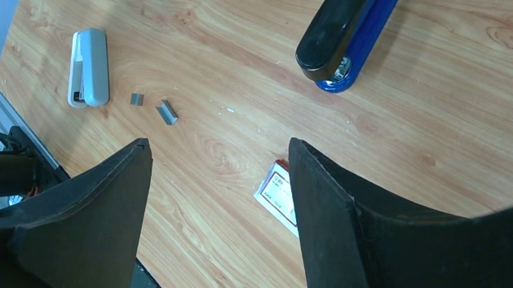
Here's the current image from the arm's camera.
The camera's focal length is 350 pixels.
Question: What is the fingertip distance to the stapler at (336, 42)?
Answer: 137 mm

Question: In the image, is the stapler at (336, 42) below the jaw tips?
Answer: no

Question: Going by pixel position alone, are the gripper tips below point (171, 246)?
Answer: no

